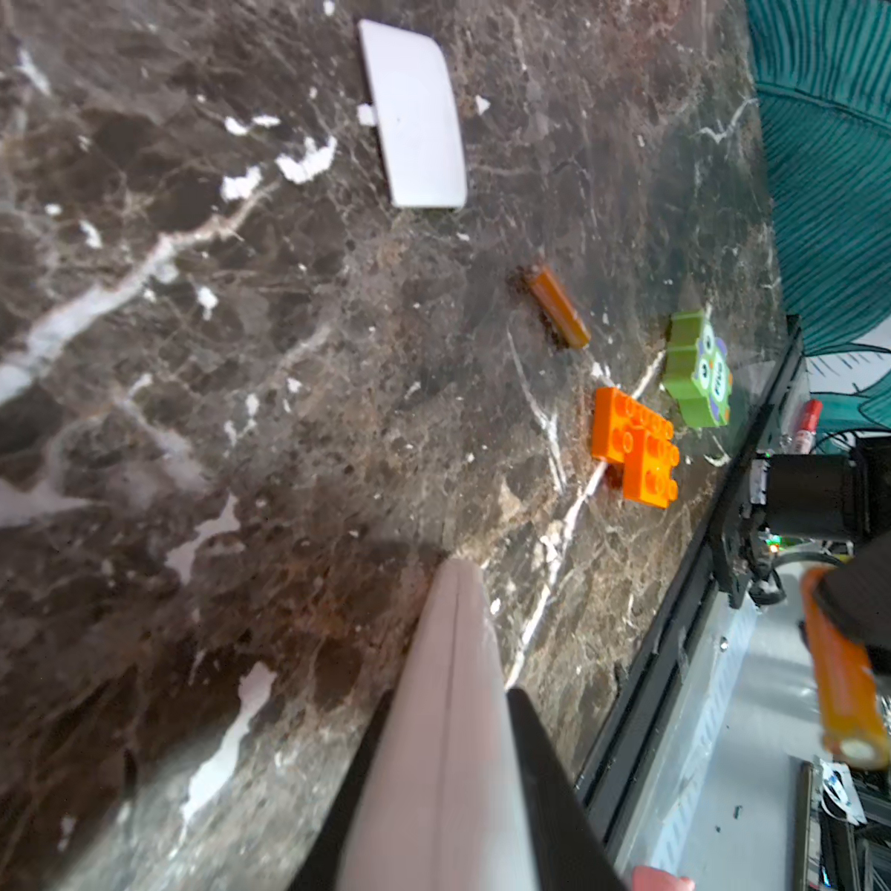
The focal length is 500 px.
[request] In a left-right flipped copy of this image, is the gripper to the left or right of the green owl toy?
[A] left
[B] right
[reply] B
[request] To push the green owl toy aside, should the gripper travel along the left or right part of the frame?
[A] right
[B] left
[reply] A
